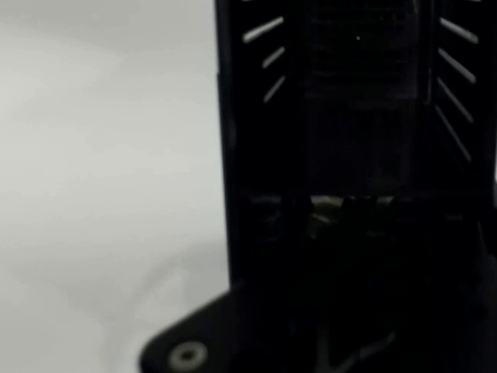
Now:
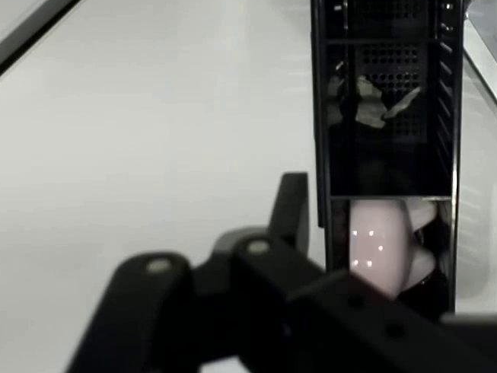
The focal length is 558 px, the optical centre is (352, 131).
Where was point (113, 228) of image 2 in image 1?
[44, 285]
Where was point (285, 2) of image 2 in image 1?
hidden
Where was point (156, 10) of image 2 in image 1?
[93, 10]
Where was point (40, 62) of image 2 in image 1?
out of view
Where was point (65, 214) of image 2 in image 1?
out of view
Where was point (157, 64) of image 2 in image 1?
[96, 81]
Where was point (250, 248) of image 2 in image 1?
on the gripper
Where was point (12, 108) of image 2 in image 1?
out of view
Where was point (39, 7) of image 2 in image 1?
out of view
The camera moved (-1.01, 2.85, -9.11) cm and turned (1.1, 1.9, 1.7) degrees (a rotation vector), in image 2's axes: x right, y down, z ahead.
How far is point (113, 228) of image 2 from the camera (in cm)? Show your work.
In image 1: (44, 285)
Lens distortion: small
Without the rotation = (44, 285) rotated by (-1.1, -1.9, -1.7) degrees = (23, 309)
Parallax in x = 23 - 113 = -90 px
Pixels from centre = 23 - 352 = -329 px
Depth = (focal length * move right - pixels from centre * move ahead) / parallax = (558 * (-1.01) - (-329) * (-9.11)) / (-90) = (-563.58 - 2997.19) / (-90) = -3560.77 / (-90) = 39.6 cm
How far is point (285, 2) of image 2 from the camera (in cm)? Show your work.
In image 1: hidden, so can't triangulate
Depth by eye ~ 34.7 cm
